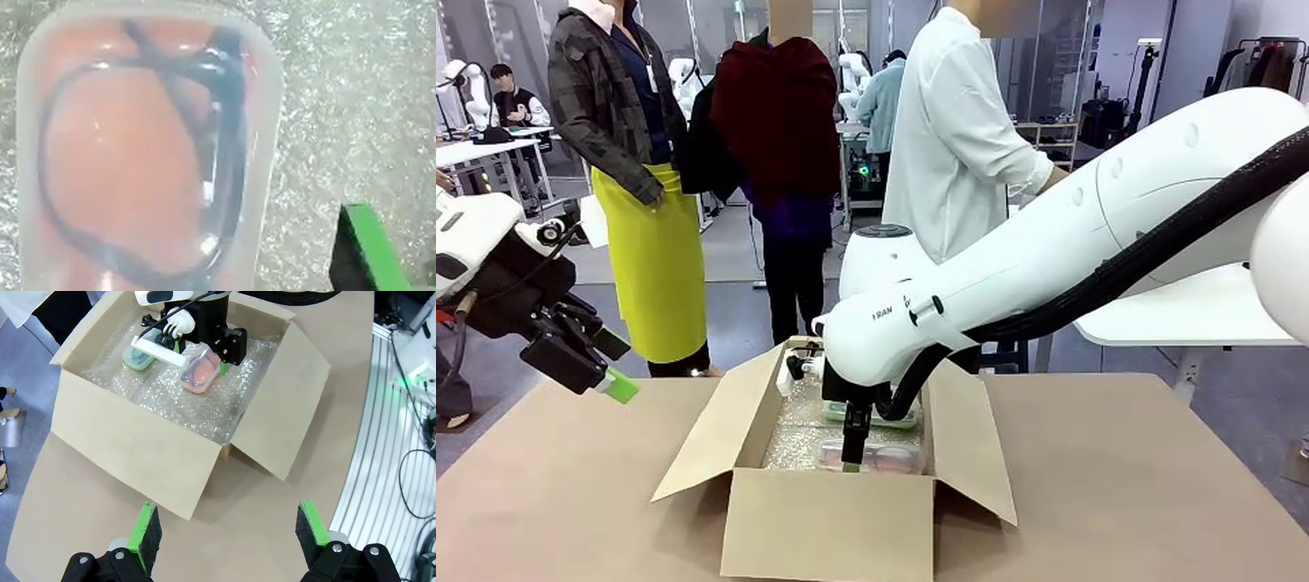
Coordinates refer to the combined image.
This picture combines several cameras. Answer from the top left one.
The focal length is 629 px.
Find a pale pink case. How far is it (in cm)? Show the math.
Position in the image: (146, 188)
Edge pixels: (21, 218), (260, 218)
Size in the image = 260 - 21 = 239 px
Actual size ≈ 6.7 cm
Depth = focal length · actual size / size in the image = 629 · 6.7 / 239 = 17.6 cm
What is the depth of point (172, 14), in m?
0.150
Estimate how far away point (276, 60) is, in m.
0.160
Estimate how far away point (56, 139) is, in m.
0.158
